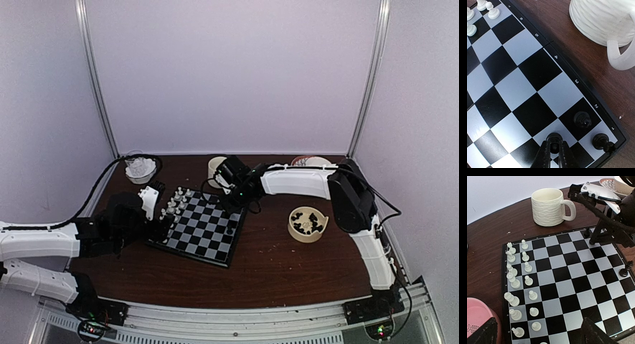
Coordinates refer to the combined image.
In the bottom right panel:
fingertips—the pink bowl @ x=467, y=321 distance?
8.4 inches

